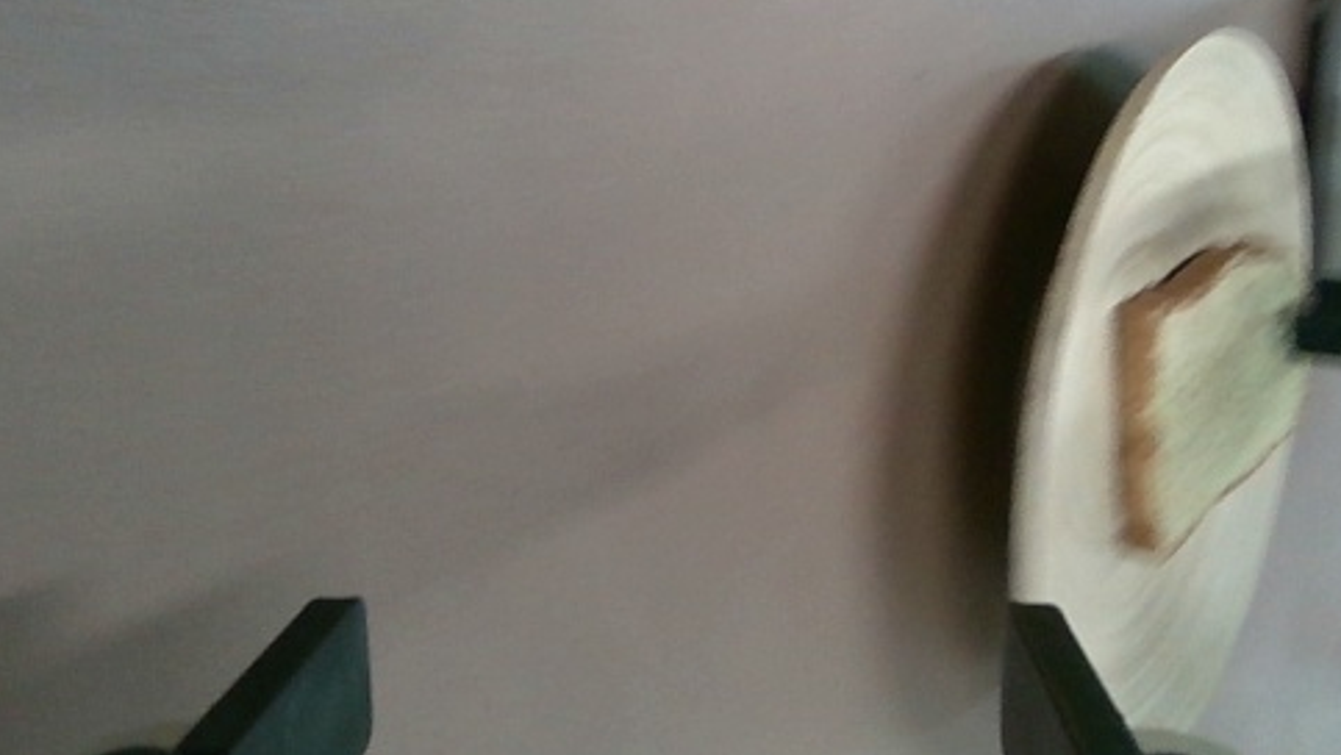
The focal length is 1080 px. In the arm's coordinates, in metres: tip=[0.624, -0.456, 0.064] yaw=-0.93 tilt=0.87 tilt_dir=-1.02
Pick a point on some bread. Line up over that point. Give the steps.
Bread: at (1209, 365)
Where the gripper would land: (430, 548)
Error right in the image ≈ 0.359 m
Error up in the image ≈ -0.033 m (measured in the arm's xy plane; from this camera angle, the point appears above the landing spot)
Image right, in the arm's axes = (cos(yaw), sin(yaw)) = (cos(-0.93), sin(-0.93)) = (0.598, -0.802)
Image up, in the arm's axes = (-sin(yaw), cos(yaw)) = (0.802, 0.598)
Move = error right × image right + error up × image up = 0.359 × (0.598, -0.802) + (-0.033) × (0.802, 0.598) = (0.188, -0.308) m
New position = tip + move = (0.624, -0.456) + (0.188, -0.308) = (0.812, -0.764) m
Distance to move = √(0.188² + (-0.308)²) = 0.361 m
Lined up already (within 0.02 m)? 0.361 ≥ 0.02, so no
